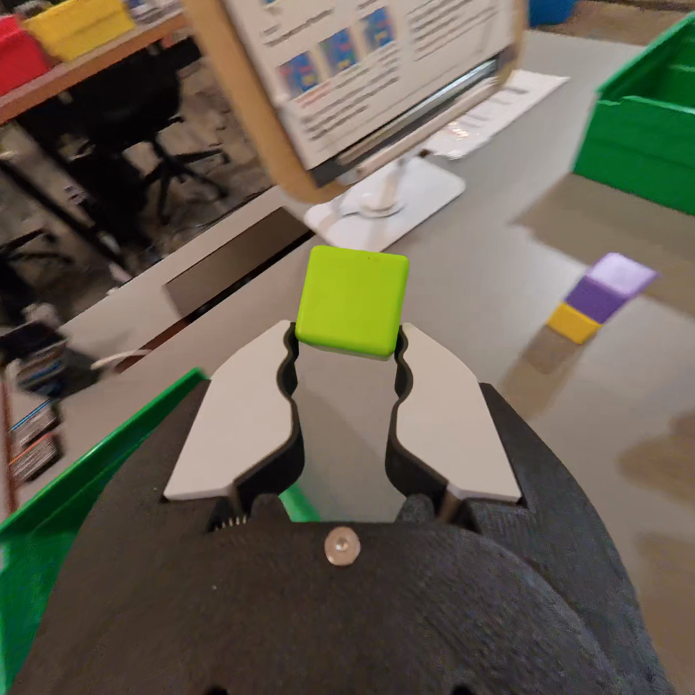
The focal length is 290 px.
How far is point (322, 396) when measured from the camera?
349 millimetres

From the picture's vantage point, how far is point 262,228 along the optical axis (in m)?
0.516

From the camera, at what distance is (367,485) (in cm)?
29.6

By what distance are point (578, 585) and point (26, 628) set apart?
0.365 metres

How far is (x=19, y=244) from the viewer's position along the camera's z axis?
1.857 metres

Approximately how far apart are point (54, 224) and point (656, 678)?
3.141 m

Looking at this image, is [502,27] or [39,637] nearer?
[39,637]

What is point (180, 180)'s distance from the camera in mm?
1965

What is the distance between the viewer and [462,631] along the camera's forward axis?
41mm

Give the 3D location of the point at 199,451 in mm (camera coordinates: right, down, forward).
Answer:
(-36, 25, 70)

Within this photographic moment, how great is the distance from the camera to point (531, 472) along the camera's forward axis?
6.6cm

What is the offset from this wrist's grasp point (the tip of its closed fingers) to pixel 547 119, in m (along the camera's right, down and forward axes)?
(0.343, -0.379, 0.354)

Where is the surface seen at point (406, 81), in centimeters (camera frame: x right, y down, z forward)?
(5.9, -26.5, 29.1)

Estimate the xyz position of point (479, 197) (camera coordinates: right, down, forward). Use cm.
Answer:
(20.3, -23.0, 44.8)

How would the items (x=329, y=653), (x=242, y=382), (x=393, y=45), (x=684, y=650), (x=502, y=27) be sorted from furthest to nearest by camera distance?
(x=502, y=27)
(x=393, y=45)
(x=684, y=650)
(x=242, y=382)
(x=329, y=653)

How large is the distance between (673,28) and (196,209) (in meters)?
2.054

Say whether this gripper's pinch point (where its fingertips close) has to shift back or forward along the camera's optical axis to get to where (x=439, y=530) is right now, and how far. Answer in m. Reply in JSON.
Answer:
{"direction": "back", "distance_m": 0.092}

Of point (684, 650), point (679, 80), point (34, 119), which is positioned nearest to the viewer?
point (684, 650)

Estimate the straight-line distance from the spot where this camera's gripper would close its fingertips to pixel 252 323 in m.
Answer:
0.310

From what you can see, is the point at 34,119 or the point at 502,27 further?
the point at 34,119

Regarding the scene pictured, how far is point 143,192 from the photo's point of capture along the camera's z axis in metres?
1.868

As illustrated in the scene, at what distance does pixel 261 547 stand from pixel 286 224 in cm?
52.8

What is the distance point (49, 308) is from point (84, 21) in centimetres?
122.4

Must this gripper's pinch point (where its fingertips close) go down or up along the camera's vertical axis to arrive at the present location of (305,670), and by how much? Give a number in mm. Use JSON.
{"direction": "down", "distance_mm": 52}

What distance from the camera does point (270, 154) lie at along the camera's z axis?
278 mm

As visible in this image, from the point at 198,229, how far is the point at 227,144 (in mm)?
900
